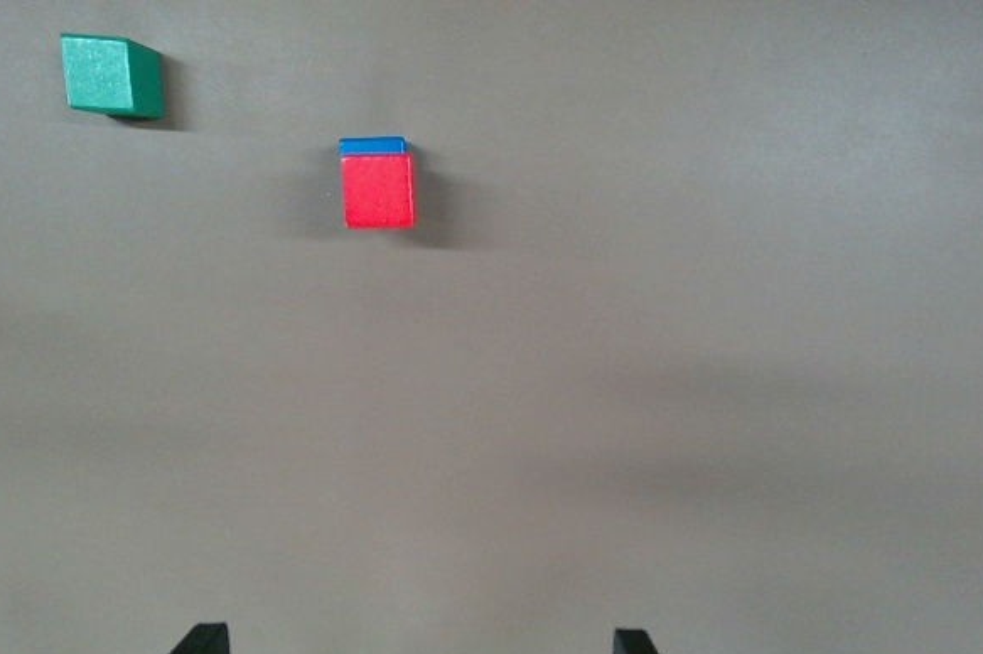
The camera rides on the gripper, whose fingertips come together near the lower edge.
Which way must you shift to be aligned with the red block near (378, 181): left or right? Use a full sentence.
To reach the red block near (378, 181), the hand has to go left.
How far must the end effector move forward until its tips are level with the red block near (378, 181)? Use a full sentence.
Moving straight along its axis, the tool tip reaches the level of the red block near (378, 181) after 330 millimeters.
